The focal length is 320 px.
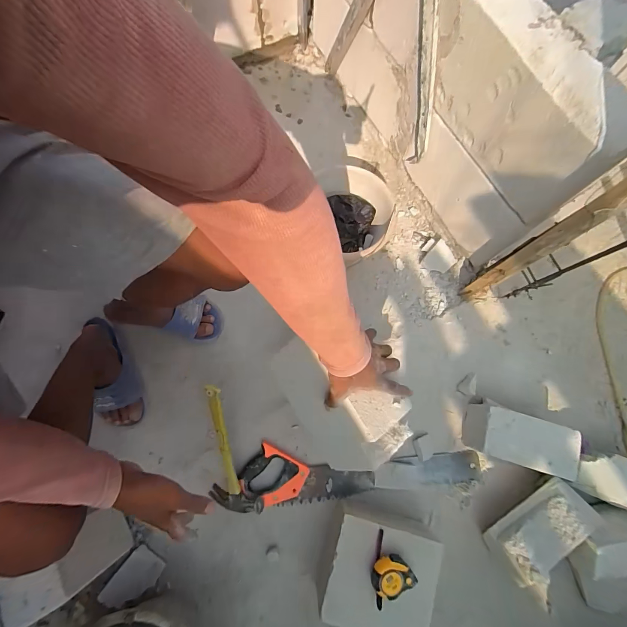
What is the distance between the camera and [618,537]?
2.039 ft

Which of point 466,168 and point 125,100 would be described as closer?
point 125,100

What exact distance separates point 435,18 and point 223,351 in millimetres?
795

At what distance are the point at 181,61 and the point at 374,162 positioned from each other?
86.5 cm

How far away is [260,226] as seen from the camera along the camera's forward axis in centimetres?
27.3

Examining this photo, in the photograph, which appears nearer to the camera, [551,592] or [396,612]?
[396,612]

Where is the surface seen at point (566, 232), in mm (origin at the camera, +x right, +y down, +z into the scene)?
(404, -129, 515)

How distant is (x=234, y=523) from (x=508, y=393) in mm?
687

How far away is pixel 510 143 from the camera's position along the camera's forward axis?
1.866 ft

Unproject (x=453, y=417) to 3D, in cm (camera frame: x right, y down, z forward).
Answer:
(32.7, 24.3, 75.0)

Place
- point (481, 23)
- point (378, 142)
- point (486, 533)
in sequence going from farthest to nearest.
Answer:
point (378, 142) → point (486, 533) → point (481, 23)

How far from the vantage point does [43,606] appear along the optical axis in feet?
1.49

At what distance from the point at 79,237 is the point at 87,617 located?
2.333ft

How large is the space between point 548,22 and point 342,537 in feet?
3.04

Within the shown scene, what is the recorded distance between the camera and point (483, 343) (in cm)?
79.7

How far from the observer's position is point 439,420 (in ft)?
2.45

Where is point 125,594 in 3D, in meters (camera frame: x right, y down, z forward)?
(-0.360, 0.538, 0.617)

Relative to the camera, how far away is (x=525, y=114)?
1.721ft

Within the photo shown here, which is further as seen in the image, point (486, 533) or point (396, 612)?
point (486, 533)

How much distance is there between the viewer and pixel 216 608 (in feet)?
2.05

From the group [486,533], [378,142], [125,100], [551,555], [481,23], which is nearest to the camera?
[125,100]

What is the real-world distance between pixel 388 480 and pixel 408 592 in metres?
0.18

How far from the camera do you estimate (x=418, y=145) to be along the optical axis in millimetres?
759
